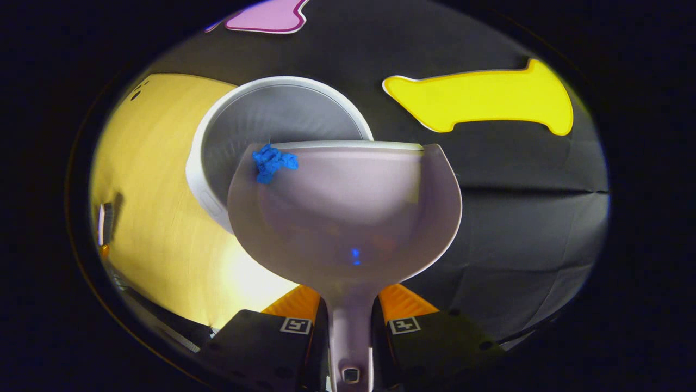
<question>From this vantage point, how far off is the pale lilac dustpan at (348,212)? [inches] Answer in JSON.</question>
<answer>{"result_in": 6.7}</answer>
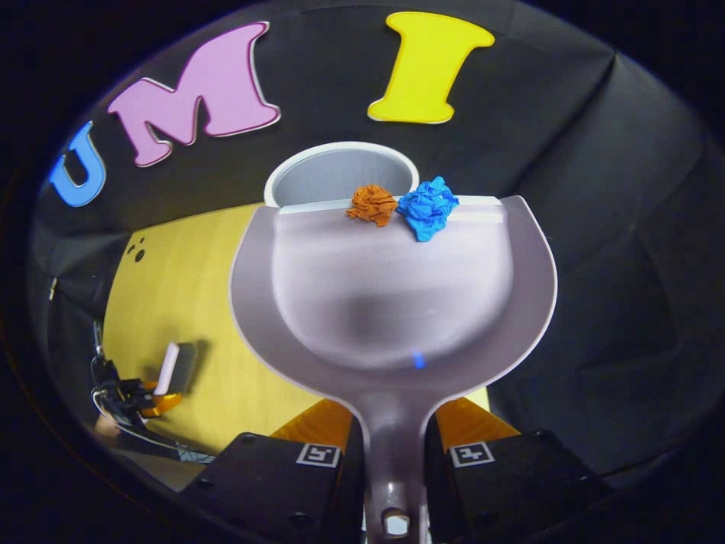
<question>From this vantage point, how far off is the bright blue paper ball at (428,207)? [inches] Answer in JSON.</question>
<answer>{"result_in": 6.6}</answer>
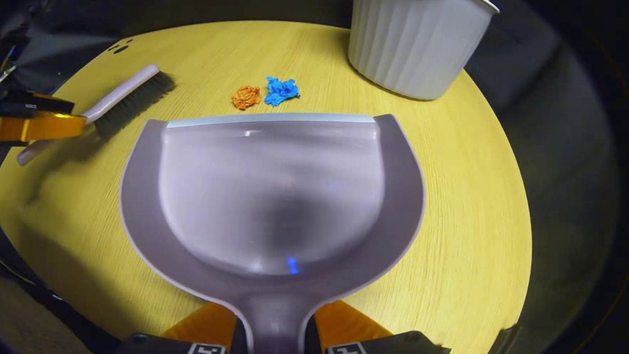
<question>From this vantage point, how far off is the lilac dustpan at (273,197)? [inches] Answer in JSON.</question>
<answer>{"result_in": 6.6}</answer>
